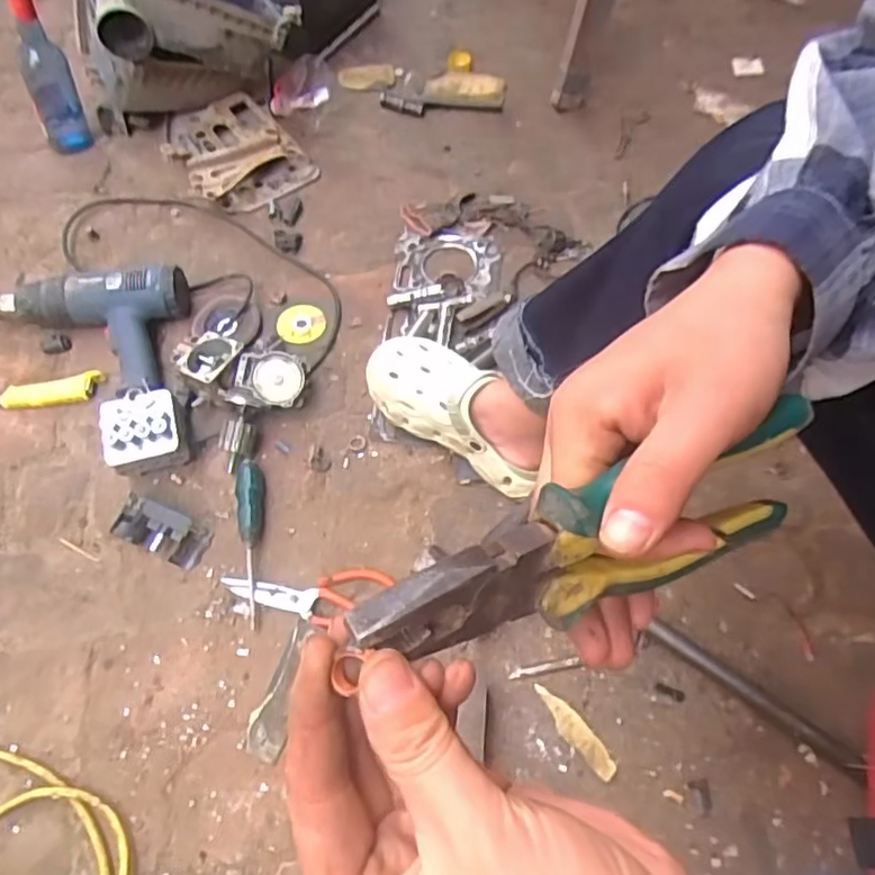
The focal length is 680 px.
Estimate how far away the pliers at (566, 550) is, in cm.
23.0
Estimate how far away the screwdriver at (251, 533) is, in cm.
74.9
